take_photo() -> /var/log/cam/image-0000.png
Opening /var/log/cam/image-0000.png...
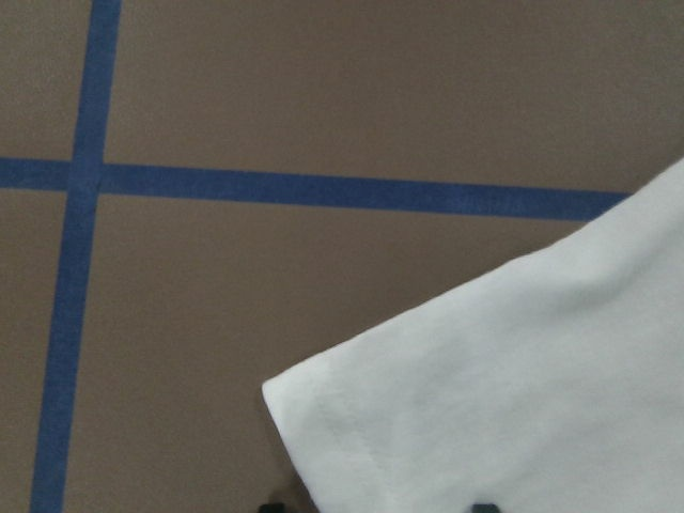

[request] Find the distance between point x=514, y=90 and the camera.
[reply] Somewhere near 16.0 centimetres.
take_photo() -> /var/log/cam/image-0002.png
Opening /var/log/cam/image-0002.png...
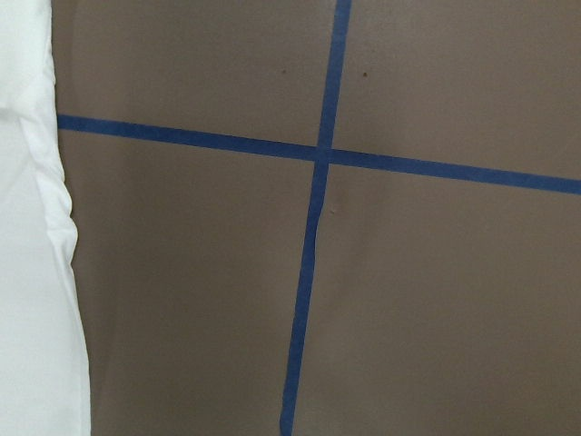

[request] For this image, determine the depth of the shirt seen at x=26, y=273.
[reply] Its depth is about 28.5 centimetres.
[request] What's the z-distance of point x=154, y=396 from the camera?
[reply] 29.5 centimetres, roughly.
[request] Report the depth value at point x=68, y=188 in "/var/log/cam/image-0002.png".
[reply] Point x=68, y=188 in "/var/log/cam/image-0002.png" sits about 28.5 centimetres away.
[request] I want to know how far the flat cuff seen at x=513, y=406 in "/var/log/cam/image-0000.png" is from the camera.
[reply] I'd say 14.7 centimetres.
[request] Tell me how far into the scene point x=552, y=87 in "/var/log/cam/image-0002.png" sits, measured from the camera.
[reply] 28.6 centimetres or so.
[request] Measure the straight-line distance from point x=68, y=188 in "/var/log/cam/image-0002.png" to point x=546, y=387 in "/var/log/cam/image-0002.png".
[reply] Roughly 36.4 centimetres in a straight line.
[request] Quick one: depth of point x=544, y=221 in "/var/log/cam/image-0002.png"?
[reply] 29.3 centimetres, roughly.
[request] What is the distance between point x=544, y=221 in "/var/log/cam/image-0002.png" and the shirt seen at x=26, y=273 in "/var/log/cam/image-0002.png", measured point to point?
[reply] Approximately 35.8 centimetres.
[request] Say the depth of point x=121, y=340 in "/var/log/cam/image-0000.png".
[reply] Estimated at 15.3 centimetres.
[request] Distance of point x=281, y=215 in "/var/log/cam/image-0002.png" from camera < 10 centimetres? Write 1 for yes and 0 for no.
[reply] 0
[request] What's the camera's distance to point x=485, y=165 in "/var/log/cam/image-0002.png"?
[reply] Depth: 28.9 centimetres.
